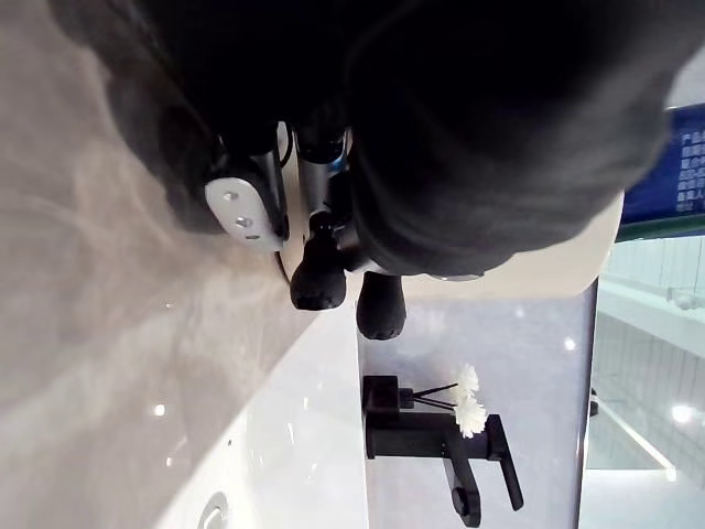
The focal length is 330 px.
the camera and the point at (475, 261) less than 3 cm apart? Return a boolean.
False
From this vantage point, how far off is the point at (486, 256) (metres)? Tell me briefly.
The point at (486, 256) lies at roughly 0.069 m from the camera.
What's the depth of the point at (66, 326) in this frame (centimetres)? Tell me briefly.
The depth of the point at (66, 326) is 7.7 cm.
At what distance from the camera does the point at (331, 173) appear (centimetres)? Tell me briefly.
In camera coordinates, the point at (331, 173) has a depth of 11.6 cm.
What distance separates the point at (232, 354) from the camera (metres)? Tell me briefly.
The range from the camera to the point at (232, 354) is 0.145 m.
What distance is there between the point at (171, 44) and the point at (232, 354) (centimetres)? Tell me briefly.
Measured point to point, the point at (171, 44) and the point at (232, 354) are 11.5 cm apart.
